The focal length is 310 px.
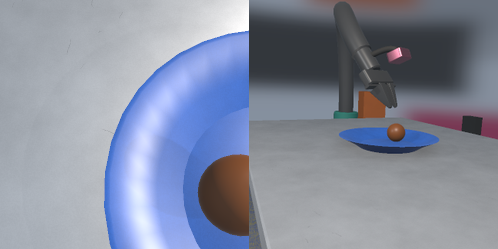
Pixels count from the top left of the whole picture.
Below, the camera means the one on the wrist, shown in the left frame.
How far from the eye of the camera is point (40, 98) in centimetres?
20.3

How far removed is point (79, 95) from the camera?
20.4 cm

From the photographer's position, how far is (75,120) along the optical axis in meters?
0.197

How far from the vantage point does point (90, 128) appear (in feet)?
0.638

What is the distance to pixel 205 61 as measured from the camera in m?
0.193

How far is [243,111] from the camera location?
0.196 meters

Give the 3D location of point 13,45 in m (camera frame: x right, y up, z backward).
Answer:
(-0.078, 0.056, -0.220)

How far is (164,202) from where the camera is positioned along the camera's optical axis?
0.168 meters

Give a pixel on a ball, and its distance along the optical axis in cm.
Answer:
(241,195), 13.6 cm

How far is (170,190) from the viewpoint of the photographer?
0.564 feet
